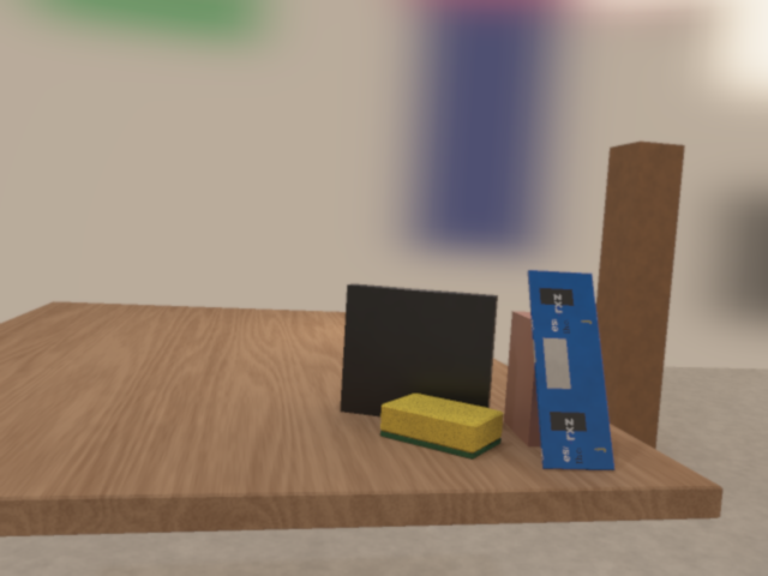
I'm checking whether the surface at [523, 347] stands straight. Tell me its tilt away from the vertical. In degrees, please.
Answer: 0
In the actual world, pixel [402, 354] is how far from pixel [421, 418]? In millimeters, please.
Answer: 104
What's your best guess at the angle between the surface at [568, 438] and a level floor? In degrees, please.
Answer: 63
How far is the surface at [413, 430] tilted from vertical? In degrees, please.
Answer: 1
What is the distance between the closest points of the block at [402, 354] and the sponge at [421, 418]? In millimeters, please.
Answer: 7
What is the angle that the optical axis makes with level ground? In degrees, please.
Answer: 5
